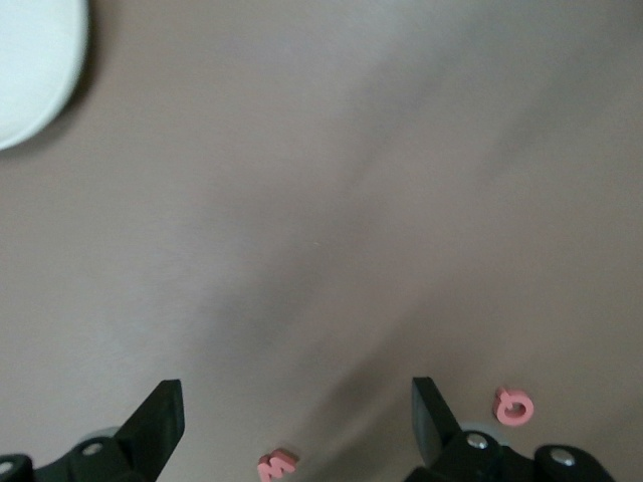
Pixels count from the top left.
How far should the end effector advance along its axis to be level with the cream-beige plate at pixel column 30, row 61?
I'd say 11.6 centimetres.
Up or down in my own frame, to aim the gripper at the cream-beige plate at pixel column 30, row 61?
You'd move up.
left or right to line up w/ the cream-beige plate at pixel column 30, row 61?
Left, as far as I can tell.
